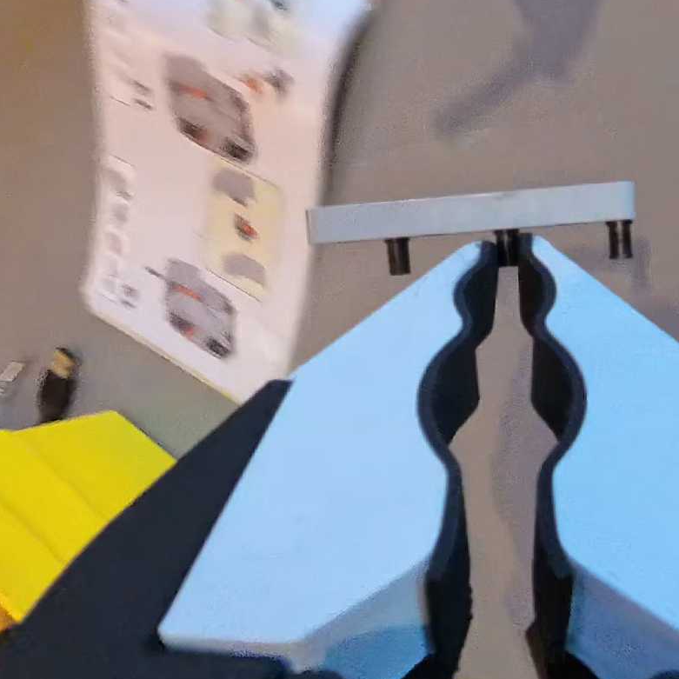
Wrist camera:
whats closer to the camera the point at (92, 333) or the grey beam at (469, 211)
grey beam at (469, 211)
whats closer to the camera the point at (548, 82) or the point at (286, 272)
point at (548, 82)
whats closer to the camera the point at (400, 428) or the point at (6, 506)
point at (400, 428)
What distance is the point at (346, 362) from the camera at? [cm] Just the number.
10.2
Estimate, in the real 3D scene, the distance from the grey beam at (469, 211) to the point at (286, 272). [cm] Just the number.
16.2
